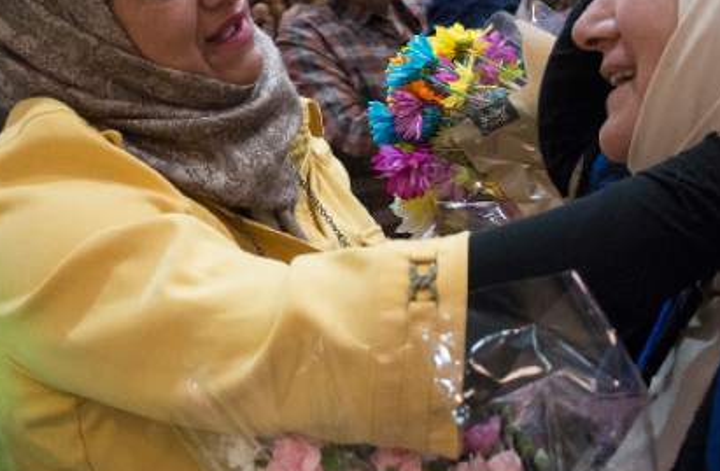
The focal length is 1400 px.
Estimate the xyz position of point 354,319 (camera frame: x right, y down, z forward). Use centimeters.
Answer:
(0, 6, 107)

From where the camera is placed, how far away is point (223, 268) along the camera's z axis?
1.16 metres

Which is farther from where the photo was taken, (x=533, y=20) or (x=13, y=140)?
(x=533, y=20)

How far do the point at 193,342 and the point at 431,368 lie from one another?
20 centimetres

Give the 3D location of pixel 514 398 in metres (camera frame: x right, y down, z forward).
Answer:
(0.12, 0.12, 1.05)

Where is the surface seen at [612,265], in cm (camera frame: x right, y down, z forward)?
(20, 2, 113)

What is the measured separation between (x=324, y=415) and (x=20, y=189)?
39cm

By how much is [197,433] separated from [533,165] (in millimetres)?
1051

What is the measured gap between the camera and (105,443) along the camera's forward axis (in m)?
1.25

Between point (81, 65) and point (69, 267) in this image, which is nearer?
point (69, 267)

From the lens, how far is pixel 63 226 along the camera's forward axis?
1.20 meters

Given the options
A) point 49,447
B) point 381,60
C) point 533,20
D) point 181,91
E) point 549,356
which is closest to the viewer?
point 549,356

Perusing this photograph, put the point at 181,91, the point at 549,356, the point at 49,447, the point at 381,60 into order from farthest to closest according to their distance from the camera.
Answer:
the point at 381,60, the point at 181,91, the point at 49,447, the point at 549,356

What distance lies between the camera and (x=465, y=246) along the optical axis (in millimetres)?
1126

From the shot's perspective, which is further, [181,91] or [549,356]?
[181,91]

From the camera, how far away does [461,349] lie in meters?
1.06

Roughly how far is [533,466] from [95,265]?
397 mm

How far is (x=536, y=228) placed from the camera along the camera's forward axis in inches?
45.7

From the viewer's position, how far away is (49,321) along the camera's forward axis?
3.88 feet

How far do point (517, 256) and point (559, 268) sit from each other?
0.03 m

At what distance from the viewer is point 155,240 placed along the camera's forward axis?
1.18 meters

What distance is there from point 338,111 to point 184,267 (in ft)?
9.11

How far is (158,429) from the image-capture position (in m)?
1.25
